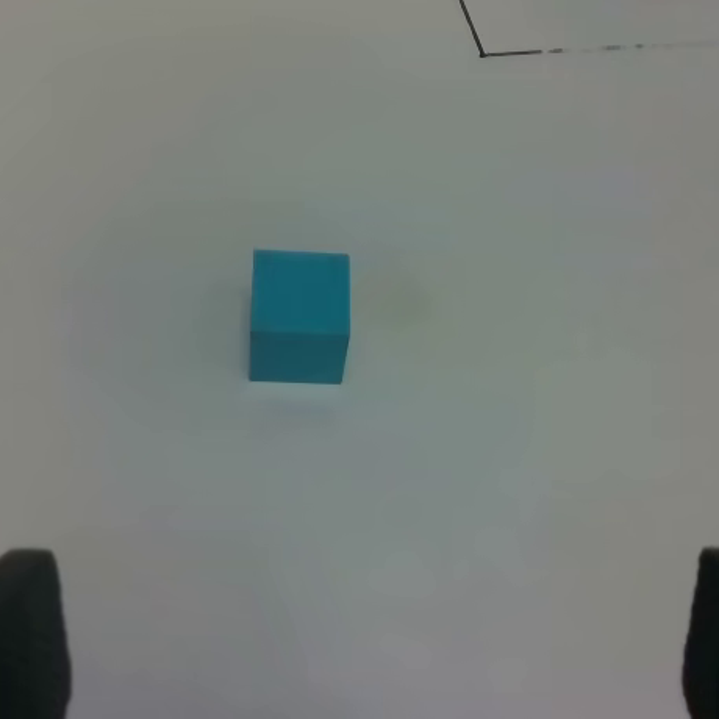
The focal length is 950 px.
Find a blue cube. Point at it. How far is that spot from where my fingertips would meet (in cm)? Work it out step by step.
Where the fingertips would meet: pixel (386, 580), depth ≈ 12.4 cm
Blue cube: pixel (300, 318), depth ≈ 36.3 cm
Ahead = object depth - fingertip depth = 36.3 - 12.4 = 23.9 cm
Right of the fingertips ≈ -2.6 cm
Down from the fingertips ≈ -4.2 cm
Total distance = √(ahead² + right² + down²) = √(23.9² + (-2.6)² + (-4.2)²) = 24.4 cm
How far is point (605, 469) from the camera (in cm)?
38.0
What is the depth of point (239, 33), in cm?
52.4
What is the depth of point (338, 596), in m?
0.34
